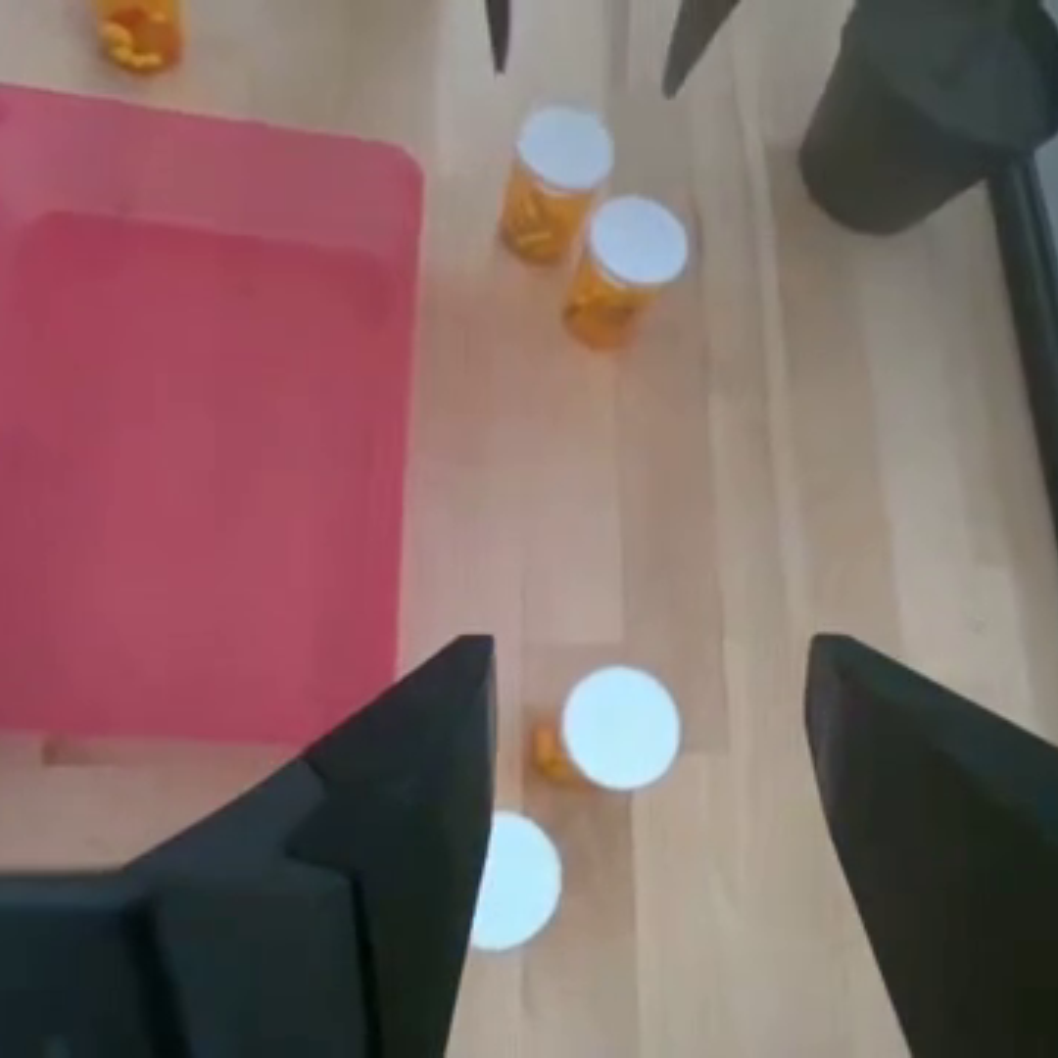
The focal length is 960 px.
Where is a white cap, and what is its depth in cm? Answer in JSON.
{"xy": [618, 715], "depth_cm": 35.3}
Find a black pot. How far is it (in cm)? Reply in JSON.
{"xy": [950, 89], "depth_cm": 45.3}
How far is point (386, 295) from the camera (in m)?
0.460
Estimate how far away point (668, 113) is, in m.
0.533
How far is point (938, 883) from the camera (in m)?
0.077
